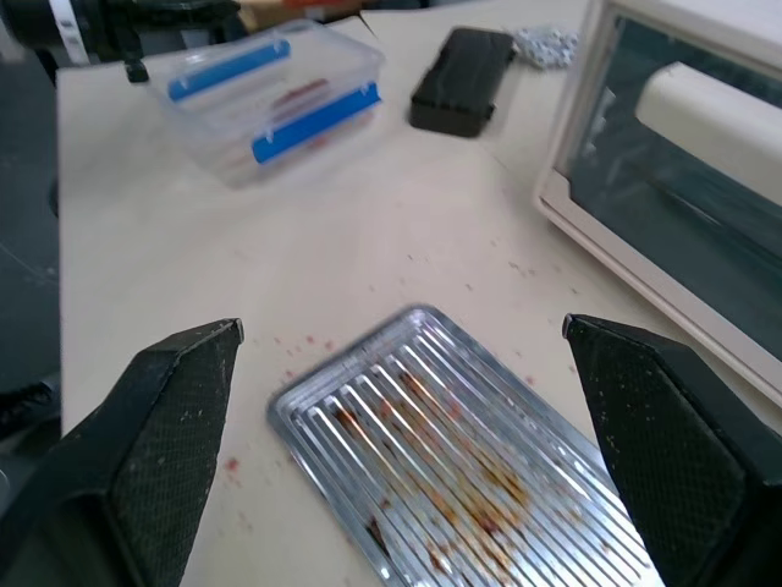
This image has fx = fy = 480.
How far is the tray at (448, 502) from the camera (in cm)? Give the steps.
Actual size ≈ 13.9 cm
Endpoints: (369, 559), (565, 421)
Apparent size = √((565 − 369)² + (559 − 421)²) = 240 px
Distance from the camera = focal length × actual size / apparent size = 480 × 13.9 / 240 = 27.8 cm
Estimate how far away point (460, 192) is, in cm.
43.8
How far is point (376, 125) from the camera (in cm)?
50.7
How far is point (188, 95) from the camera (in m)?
0.487
